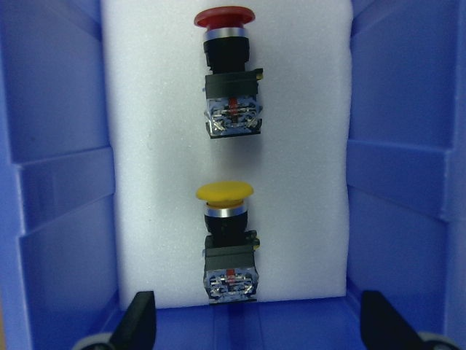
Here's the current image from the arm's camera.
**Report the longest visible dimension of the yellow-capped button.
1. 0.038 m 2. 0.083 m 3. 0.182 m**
1

